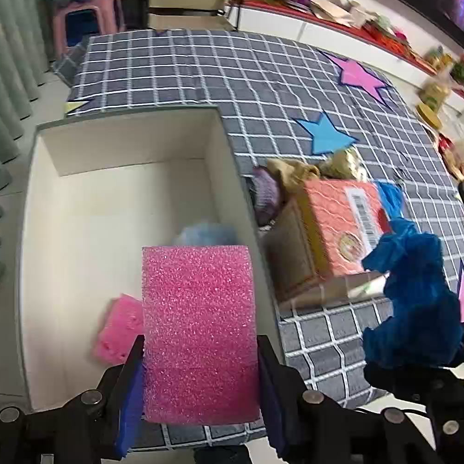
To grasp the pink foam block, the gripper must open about 41 millimetres.
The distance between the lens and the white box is 251 millimetres.
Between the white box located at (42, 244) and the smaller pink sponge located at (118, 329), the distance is 115 millimetres.
